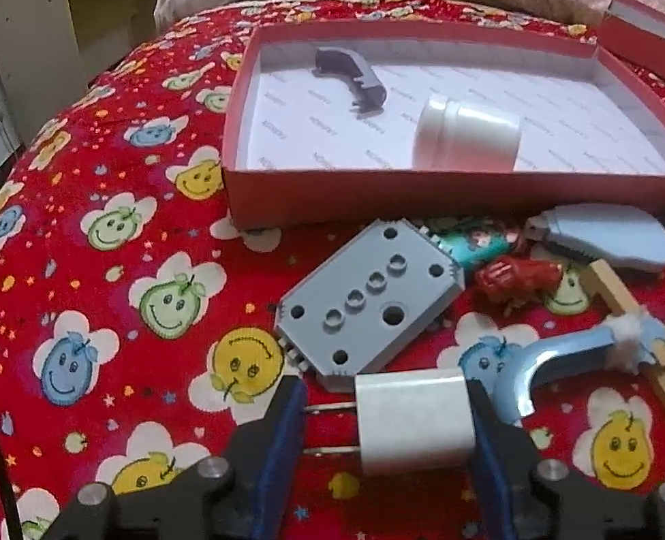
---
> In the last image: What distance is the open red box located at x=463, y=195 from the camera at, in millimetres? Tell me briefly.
It's 163 mm away.
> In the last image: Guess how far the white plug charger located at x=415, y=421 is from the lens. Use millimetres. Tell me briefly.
95 mm.
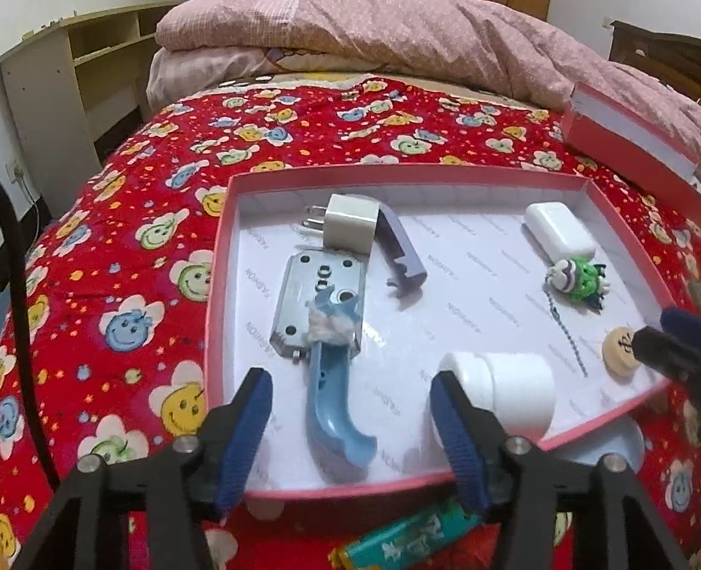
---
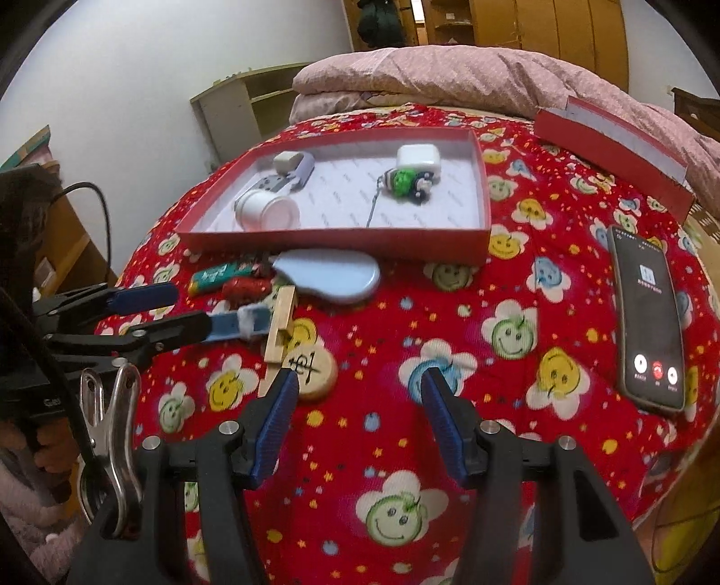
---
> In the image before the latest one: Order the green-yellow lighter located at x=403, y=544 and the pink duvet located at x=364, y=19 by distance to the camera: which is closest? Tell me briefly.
The green-yellow lighter is closer.
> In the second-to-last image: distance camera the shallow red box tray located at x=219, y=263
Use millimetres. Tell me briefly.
Close to 159 mm.
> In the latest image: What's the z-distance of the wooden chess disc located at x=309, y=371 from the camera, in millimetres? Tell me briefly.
That's 142 mm.
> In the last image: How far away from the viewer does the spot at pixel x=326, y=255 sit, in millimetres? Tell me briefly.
I'd estimate 187 mm.
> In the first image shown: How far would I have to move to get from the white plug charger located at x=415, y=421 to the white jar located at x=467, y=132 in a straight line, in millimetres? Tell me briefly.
roughly 119 mm
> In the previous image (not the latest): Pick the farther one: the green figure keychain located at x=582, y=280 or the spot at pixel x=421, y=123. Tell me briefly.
It's the spot at pixel x=421, y=123.
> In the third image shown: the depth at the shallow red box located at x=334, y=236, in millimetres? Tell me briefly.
The depth is 179 mm.
